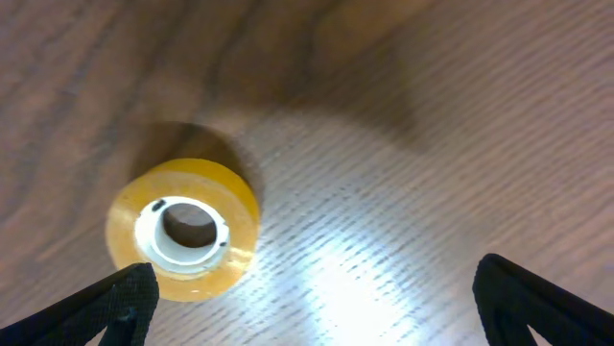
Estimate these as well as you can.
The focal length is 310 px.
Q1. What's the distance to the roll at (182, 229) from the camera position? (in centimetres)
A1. 13.4 centimetres

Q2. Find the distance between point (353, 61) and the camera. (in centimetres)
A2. 11.8 centimetres

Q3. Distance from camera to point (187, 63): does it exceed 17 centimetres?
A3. No

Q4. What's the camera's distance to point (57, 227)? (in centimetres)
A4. 13.3 centimetres

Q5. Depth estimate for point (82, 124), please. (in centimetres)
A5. 12.1 centimetres

